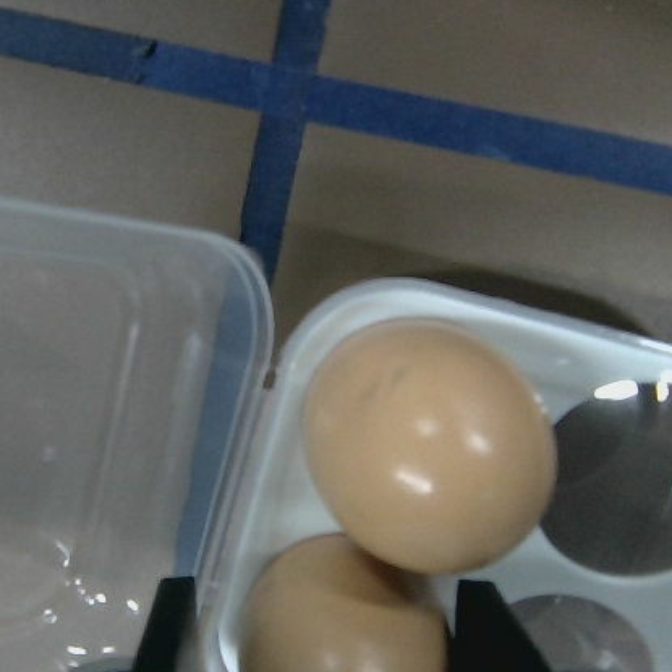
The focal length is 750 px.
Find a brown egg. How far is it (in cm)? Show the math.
Location: (431, 442)
Edge pixels: (370, 328), (487, 562)
Size in pixels = √((487 - 370)² + (562 - 328)²) = 262 px
Physical size ≈ 4.5 cm
Distance from the camera = focal length × physical size / size in pixels = 750 × 4.5 / 262 = 12.9 cm
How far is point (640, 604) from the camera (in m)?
0.160
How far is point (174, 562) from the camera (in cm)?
18.6
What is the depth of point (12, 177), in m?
0.171
